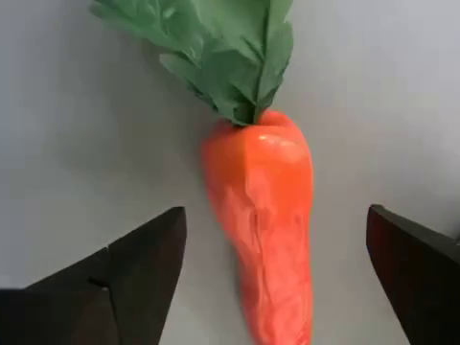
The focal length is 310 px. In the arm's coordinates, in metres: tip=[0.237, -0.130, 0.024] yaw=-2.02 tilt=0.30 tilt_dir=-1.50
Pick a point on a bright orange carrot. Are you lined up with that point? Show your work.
Bright orange carrot: pixel (264, 230)
Going straight down, the gripper lands at: (275, 214)
Offset right in the picture ≈ -0.004 m
Offset up in the picture ≈ -0.006 m
Picture right, in the arm's axes = (cos(yaw), sin(yaw)) = (cos(-2.02), sin(-2.02)) = (-0.434, -0.901)
Picture up, in the arm's axes = (-sin(yaw), cos(yaw)) = (0.901, -0.434)
Move = offset right * picture right + offset up * picture up = -0.004 * (-0.434, -0.901) + (-0.006) * (0.901, -0.434) = (-0.004, 0.006) m
Goal = tip + move = (0.237, -0.130) + (-0.004, 0.006) = (0.233, -0.124) m
Distance to move = sqrt((-0.004)^2 + 0.006^2) = 0.007 m
Lined up (within 0.02 m)? 0.007 < 0.02, so yes
